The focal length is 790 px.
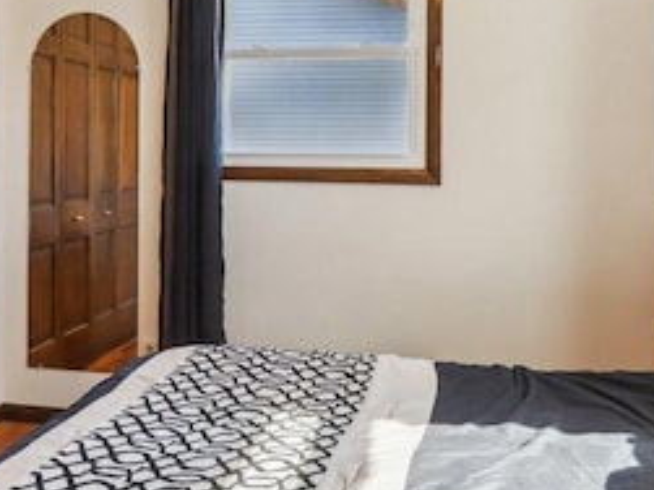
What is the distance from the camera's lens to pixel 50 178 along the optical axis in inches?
142

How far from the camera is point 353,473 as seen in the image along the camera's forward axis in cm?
154

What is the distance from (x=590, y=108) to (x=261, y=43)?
1351mm

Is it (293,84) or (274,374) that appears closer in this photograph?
(274,374)

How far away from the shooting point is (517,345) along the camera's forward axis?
3.19 m

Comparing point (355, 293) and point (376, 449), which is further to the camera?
point (355, 293)

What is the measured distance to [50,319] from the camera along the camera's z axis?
146 inches

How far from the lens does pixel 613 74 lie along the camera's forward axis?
9.78 feet

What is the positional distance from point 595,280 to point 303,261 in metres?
1.14

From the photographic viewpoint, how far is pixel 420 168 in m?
3.19

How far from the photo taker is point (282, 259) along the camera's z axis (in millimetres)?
3339

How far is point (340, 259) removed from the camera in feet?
10.8

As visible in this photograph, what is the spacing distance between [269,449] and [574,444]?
59cm

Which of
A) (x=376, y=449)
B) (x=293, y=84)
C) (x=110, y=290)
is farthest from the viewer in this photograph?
(x=110, y=290)

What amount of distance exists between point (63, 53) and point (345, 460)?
8.47 ft

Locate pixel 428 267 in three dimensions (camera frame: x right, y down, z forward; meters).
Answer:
(0.40, 0.07, 3.22)

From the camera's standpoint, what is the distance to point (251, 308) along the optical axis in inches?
133

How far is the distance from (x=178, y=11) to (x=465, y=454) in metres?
2.23

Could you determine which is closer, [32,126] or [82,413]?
[82,413]

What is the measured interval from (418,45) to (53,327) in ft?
6.86

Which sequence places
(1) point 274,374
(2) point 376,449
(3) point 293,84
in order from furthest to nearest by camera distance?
1. (3) point 293,84
2. (1) point 274,374
3. (2) point 376,449

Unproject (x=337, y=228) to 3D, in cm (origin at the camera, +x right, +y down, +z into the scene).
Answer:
(4, -8, 328)

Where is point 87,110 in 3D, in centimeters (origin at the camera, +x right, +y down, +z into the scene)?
(-113, -64, 364)
